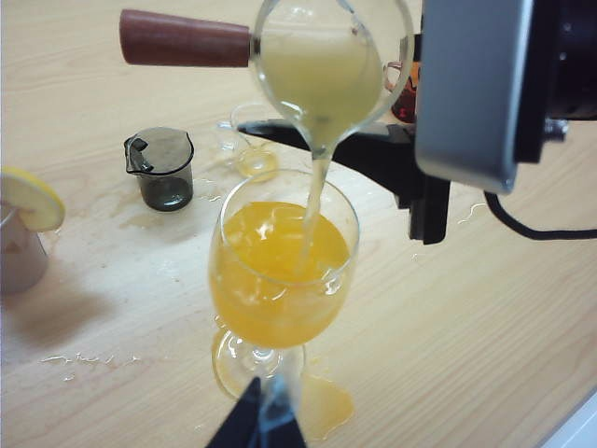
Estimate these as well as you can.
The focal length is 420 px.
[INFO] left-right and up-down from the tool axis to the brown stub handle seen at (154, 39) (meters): left: 0.045, up: 0.064
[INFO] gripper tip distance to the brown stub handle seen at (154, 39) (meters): 0.125
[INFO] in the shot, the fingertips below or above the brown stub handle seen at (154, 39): below
